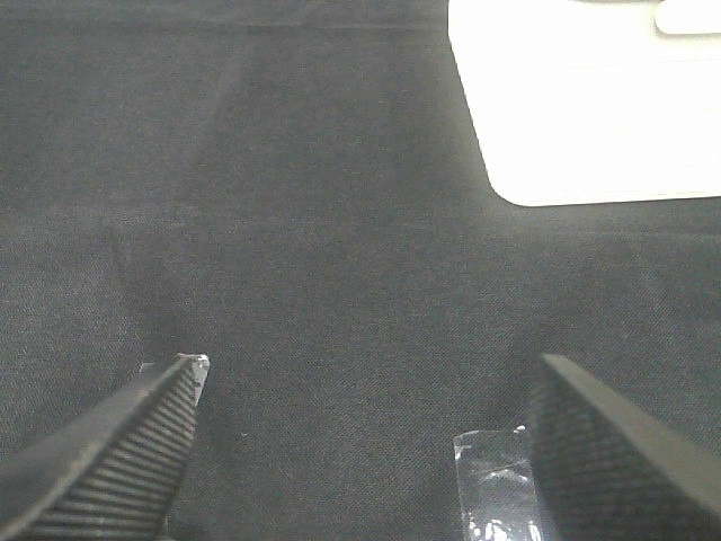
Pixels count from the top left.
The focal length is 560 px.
1. Along the tool's pointing axis, how far past the tip is the grey cloth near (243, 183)?
393 mm
2. Could you work out how far sideways the hand needs to shift to line up with the grey cloth?
left 96 mm
